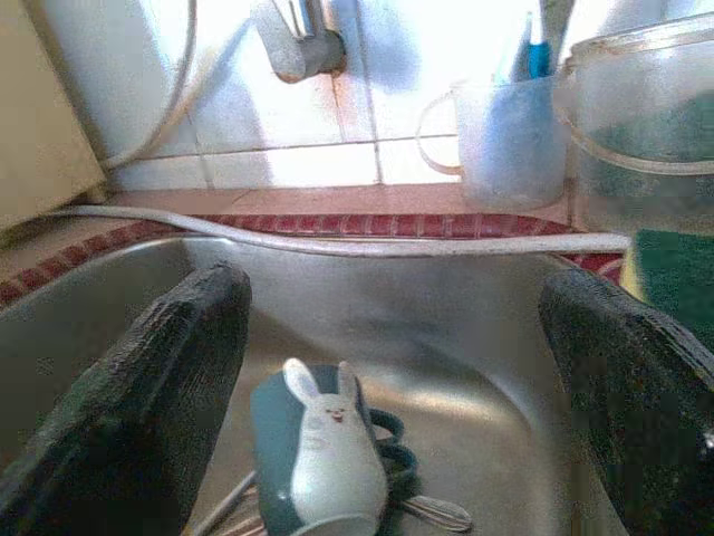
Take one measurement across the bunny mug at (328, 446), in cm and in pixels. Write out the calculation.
True span: about 7.7 cm
Edge pixels: (254, 452), (378, 443)
Span in pixels = sqrt((378 - 254)^2 + (452 - 443)^2) = 124 px
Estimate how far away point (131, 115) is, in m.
0.45
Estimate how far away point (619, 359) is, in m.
0.07
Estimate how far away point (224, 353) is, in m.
0.08
